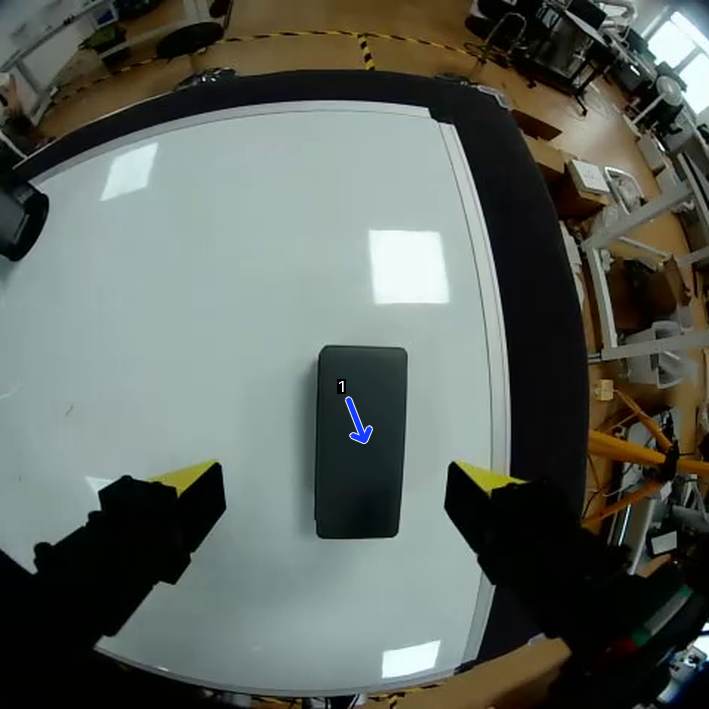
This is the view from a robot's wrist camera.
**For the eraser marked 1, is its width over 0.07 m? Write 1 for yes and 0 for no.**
0

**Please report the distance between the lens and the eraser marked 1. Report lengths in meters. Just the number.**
0.157

